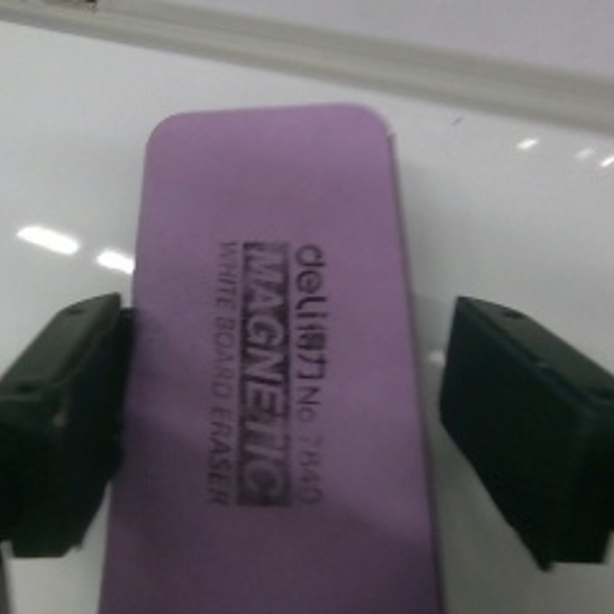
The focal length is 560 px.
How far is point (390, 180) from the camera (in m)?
0.09
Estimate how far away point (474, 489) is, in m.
0.10
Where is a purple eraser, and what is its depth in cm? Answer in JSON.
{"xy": [272, 518], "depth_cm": 7.8}
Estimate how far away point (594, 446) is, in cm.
6.5
